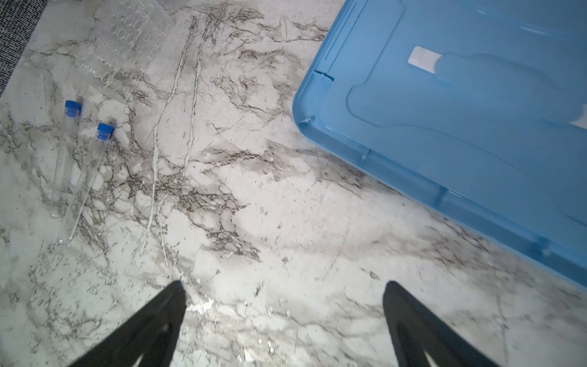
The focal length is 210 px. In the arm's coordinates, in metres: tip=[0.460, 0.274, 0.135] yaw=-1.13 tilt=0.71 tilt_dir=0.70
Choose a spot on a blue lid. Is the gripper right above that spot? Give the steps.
Blue lid: pixel (460, 111)
Spot straight below the gripper: (308, 255)
Gap right in the picture ≈ 0.147 m
Gap up in the picture ≈ 0.123 m
Picture right, in the arm's axes = (cos(yaw), sin(yaw)) = (cos(-1.13), sin(-1.13)) = (0.427, -0.904)
Picture up, in the arm's axes = (-sin(yaw), cos(yaw)) = (0.904, 0.427)
Move = gap right * picture right + gap up * picture up = 0.147 * (0.427, -0.904) + 0.123 * (0.904, 0.427) = (0.174, -0.080) m
New position = tip + move = (0.460, 0.274) + (0.174, -0.080) = (0.634, 0.194) m
Distance to move = sqrt(0.174^2 + (-0.080)^2) = 0.192 m
Lined up (within 0.02 m)? 0.192 >= 0.02, so no
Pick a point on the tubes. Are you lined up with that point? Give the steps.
Tubes: pixel (105, 130)
Spot straight below the gripper: (308, 255)
Gap right in the picture ≈ -0.272 m
Gap up in the picture ≈ 0.148 m
Picture right, in the arm's axes = (cos(yaw), sin(yaw)) = (cos(-1.13), sin(-1.13)) = (0.427, -0.904)
Picture up, in the arm's axes = (-sin(yaw), cos(yaw)) = (0.904, 0.427)
Move = gap right * picture right + gap up * picture up = -0.272 * (0.427, -0.904) + 0.148 * (0.904, 0.427) = (0.018, 0.309) m
New position = tip + move = (0.460, 0.274) + (0.018, 0.309) = (0.478, 0.583) m
Distance to move = sqrt(0.018^2 + 0.309^2) = 0.310 m
Lined up (within 0.02 m)? 0.310 >= 0.02, so no
